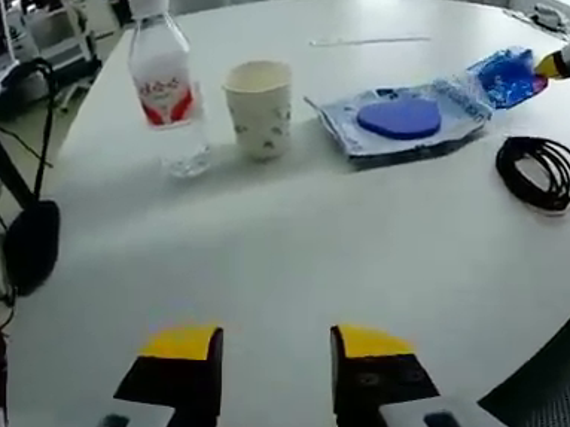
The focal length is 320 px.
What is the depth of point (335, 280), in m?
0.21
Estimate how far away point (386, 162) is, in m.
0.29
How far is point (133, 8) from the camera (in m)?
0.19
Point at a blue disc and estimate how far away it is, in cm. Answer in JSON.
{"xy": [408, 118], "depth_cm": 32.7}
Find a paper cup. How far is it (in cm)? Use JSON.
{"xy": [262, 134], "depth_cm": 28.2}
